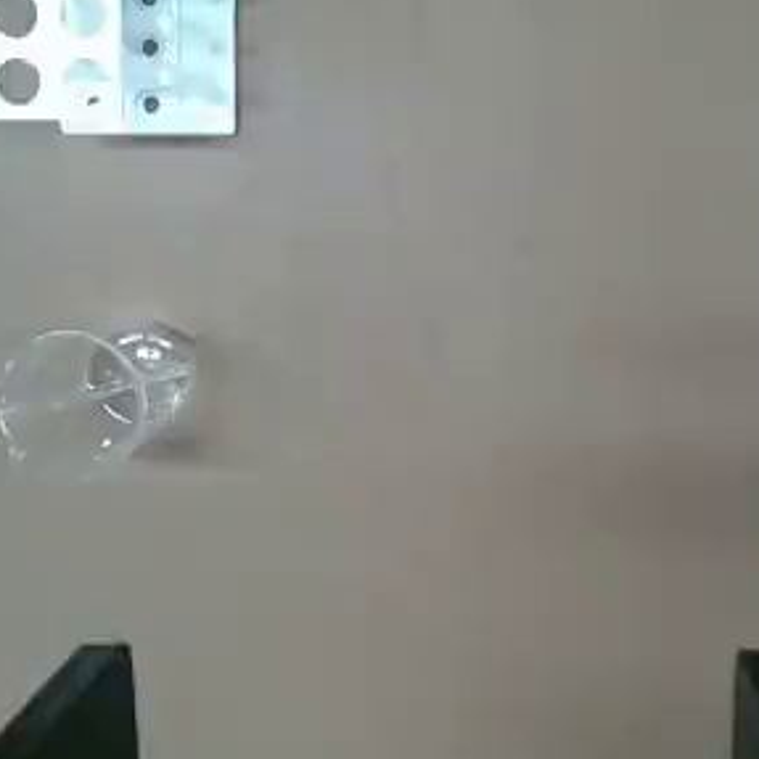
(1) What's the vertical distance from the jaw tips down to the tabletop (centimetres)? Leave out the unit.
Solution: 45.3
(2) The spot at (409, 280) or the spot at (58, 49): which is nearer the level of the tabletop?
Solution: spot at (409, 280)
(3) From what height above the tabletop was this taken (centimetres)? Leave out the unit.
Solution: 60.4
